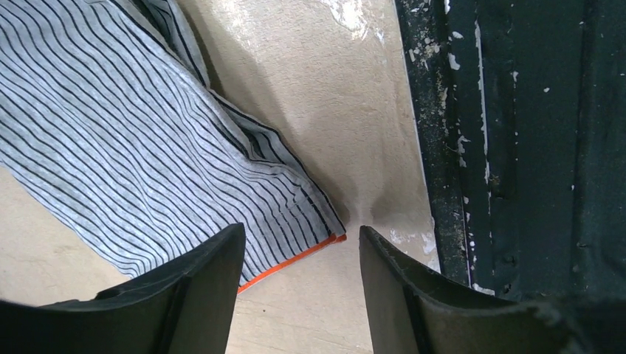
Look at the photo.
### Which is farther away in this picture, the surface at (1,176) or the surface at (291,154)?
The surface at (1,176)

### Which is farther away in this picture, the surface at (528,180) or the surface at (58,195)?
The surface at (58,195)

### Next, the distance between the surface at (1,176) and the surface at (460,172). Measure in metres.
About 0.286 m

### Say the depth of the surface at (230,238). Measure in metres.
About 0.122 m

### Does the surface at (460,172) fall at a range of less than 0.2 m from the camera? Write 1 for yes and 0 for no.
1

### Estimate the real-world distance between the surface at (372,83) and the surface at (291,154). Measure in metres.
About 0.049 m

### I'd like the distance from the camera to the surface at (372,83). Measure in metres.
About 0.128 m

